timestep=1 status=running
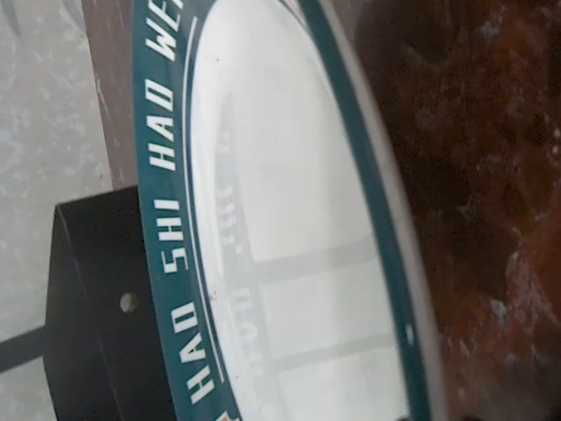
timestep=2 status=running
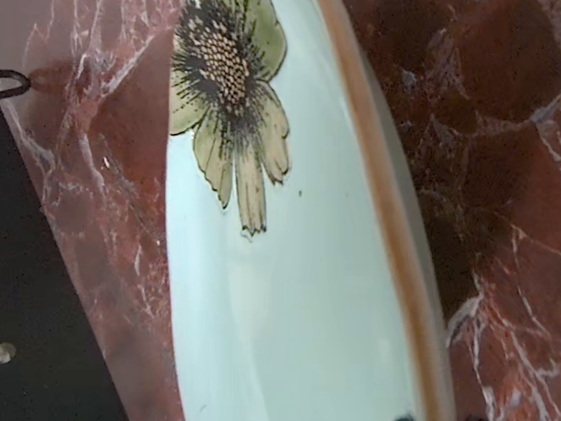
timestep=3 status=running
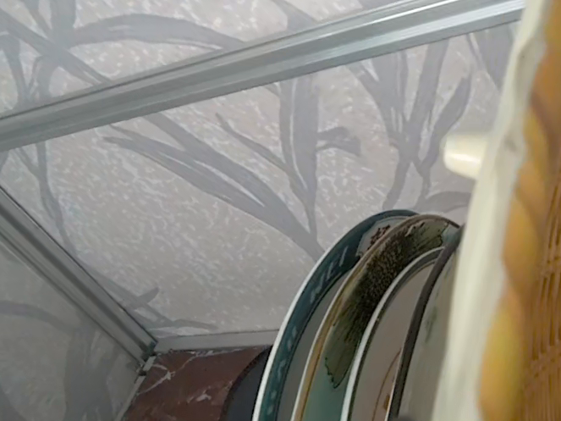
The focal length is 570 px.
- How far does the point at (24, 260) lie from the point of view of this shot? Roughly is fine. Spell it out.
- ninety-two centimetres
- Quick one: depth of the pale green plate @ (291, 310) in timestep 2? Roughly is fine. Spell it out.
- eighteen centimetres
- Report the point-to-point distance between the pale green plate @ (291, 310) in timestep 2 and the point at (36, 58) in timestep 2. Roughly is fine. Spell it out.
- twenty-four centimetres
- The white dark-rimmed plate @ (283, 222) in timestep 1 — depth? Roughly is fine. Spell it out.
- eighteen centimetres
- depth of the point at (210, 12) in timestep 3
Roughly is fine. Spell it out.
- fifty-four centimetres
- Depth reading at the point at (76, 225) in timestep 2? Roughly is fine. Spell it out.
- thirty-five centimetres
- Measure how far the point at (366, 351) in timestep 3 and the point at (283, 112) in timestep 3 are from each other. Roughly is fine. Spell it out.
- thirty-seven centimetres
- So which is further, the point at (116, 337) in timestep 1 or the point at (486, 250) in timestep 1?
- the point at (116, 337) in timestep 1
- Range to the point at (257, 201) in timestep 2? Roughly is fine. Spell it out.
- nineteen centimetres
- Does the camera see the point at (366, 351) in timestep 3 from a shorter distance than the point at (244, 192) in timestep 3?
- yes
